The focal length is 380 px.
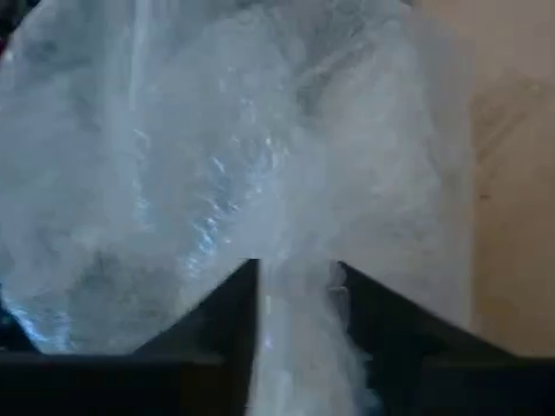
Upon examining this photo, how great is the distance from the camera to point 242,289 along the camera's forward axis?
3.26 inches

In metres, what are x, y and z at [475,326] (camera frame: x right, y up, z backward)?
(0.076, -0.046, -0.147)

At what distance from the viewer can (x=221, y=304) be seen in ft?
0.24

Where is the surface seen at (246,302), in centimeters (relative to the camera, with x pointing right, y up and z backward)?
(-0.7, -2.0, -7.9)

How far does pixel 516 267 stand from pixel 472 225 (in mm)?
21

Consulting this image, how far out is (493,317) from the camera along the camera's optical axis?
0.473ft

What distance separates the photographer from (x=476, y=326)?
0.15 m

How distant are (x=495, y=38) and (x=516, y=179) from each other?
6.7 centimetres

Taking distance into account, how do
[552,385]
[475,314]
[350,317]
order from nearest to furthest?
[552,385], [350,317], [475,314]

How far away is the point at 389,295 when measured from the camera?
0.08 m

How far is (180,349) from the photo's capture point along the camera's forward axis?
58 millimetres

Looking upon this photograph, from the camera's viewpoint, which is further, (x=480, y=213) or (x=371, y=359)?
(x=480, y=213)

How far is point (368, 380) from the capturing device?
78mm

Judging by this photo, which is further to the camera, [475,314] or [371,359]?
[475,314]

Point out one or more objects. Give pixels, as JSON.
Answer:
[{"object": "wrap", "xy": [230, 198]}]

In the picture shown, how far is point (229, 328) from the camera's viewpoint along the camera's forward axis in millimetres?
65

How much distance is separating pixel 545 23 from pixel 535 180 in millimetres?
67

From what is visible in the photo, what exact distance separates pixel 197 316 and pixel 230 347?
0.01 meters
